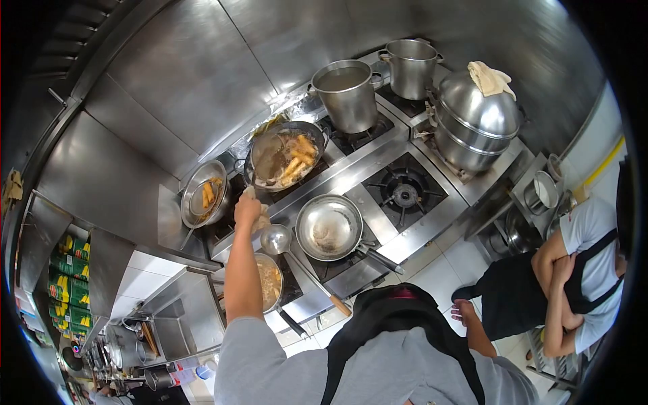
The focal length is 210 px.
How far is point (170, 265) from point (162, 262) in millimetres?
46

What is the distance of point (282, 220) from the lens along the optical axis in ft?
3.338

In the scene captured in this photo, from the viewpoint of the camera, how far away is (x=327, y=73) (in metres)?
0.784

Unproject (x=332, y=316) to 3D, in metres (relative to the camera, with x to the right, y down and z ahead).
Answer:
(0.130, 0.910, 1.572)

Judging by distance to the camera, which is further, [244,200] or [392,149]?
[392,149]

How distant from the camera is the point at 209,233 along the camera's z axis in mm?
1024

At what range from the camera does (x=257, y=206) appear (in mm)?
609

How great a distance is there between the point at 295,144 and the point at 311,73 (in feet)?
1.568

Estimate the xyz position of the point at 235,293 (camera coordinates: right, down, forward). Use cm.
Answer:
(-18.0, 19.2, 41.3)

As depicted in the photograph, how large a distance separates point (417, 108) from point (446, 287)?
4.135 feet

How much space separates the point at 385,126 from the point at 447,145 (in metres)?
0.317

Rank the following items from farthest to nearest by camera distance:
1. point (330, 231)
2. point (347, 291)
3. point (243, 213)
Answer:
point (330, 231)
point (347, 291)
point (243, 213)

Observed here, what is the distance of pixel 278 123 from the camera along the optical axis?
1.009 meters

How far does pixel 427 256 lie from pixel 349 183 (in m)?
1.012

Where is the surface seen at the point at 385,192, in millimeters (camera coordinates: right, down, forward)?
(328, -76, 946)

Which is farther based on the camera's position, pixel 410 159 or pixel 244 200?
pixel 410 159

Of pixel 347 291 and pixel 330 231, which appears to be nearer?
pixel 347 291

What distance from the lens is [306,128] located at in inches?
38.01

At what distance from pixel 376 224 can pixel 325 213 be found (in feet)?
0.758

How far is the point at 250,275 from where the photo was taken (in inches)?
17.78

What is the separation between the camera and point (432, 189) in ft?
2.772

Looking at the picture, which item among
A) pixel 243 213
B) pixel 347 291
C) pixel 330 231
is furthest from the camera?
pixel 330 231

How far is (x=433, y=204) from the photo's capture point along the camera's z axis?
0.815 metres
